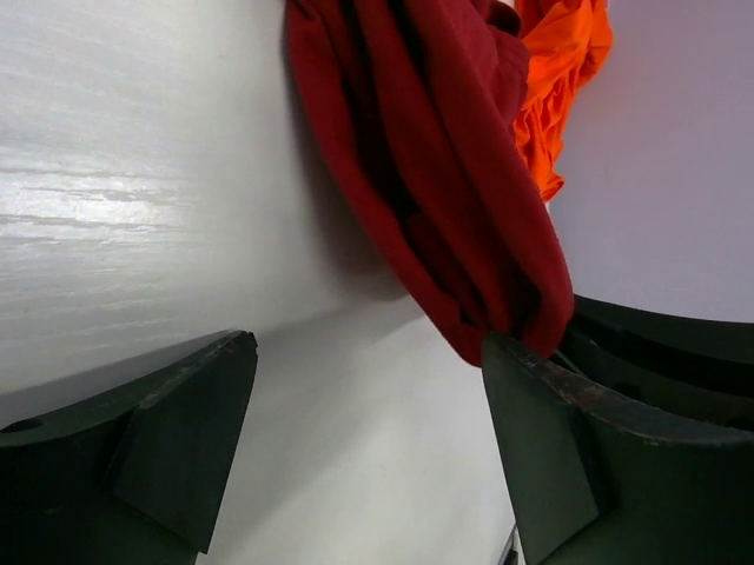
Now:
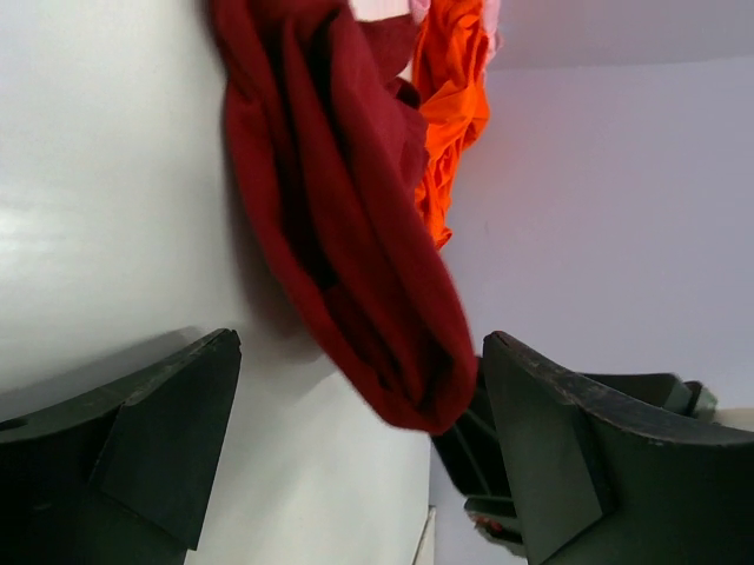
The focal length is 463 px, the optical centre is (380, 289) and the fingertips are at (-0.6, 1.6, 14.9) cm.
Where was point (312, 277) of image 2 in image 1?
[390, 205]
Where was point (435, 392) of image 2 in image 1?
[524, 330]
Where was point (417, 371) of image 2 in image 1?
[503, 306]
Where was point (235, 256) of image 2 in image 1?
[305, 186]
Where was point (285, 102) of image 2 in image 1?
[348, 17]
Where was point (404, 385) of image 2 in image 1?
[489, 321]
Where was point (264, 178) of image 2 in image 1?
[328, 101]
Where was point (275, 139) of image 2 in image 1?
[343, 62]
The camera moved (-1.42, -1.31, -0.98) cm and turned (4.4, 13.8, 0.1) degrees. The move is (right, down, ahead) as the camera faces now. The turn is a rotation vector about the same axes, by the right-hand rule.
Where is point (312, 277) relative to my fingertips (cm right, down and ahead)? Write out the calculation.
Same point in image 1: (390, 205)
Lens distortion: small
With the camera's turn undone = (390, 205) rotated by (-4.4, -13.8, -0.1) degrees = (277, 240)
Disparity in y = 240 - 277 = -37 px
Pixels from centre = 240 - 289 = -49 px
Depth = (focal length * move down - pixels from centre * move ahead) / disparity = (463 * (-1.31) - (-49) * (-0.98)) / (-37) = (-606.53 - 48.02) / (-37) = -654.55 / (-37) = 17.7 cm
Right of the camera = (x - centre x) * depth / focal length = (312 - 380) * 17.7 / 463 = -2.6 cm
Down from the camera = (y - centre y) * depth / focal length = (277 - 289) * 17.7 / 463 = -0.5 cm
From the fingertips = (right, down, depth) - fingertips = (-2.6, -0.5, 17.7) - (-0.6, 1.6, 14.9) = (-2.0, -2.1, 2.8) cm
Is that point where the fingertips would close? no
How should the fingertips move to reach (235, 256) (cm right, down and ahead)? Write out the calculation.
Same point in image 1: (305, 186)
Lens distortion: small
With the camera's turn undone = (305, 186) rotated by (-4.4, -13.8, -0.1) degrees = (185, 217)
Disparity in x = 185 - 235 = -50 px
Pixels from centre = 185 - 380 = -195 px
Depth = (focal length * move right - pixels from centre * move ahead) / disparity = (463 * (-1.42) - (-195) * (-0.98)) / (-50) = (-657.46 - 191.1) / (-50) = -848.56 / (-50) = 17.0 cm
Right of the camera = (x - centre x) * depth / focal length = (235 - 380) * 17.0 / 463 = -5.3 cm
Down from the camera = (y - centre y) * depth / focal length = (256 - 289) * 17.0 / 463 = -1.2 cm
From the fingertips = (right, down, depth) - fingertips = (-5.3, -1.2, 17.0) - (-0.6, 1.6, 14.9) = (-4.7, -2.8, 2.1) cm
Is that point where the fingertips would close? no
